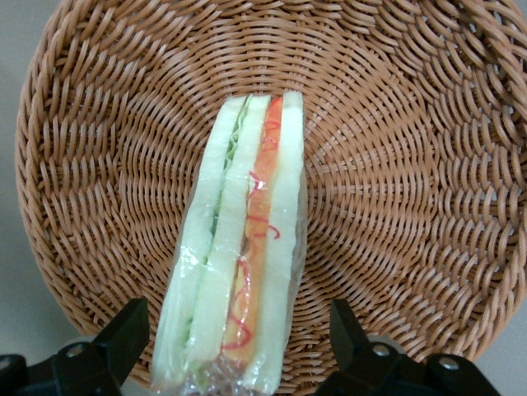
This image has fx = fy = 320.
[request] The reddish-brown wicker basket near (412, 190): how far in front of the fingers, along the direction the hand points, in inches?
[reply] 1.7
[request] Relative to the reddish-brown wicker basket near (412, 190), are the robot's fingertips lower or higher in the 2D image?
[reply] lower
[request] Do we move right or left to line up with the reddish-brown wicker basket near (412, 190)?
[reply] right
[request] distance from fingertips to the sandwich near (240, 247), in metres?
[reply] 0.046
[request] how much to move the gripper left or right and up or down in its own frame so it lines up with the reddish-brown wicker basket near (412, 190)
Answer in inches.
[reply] right by 4.1, up by 2.1
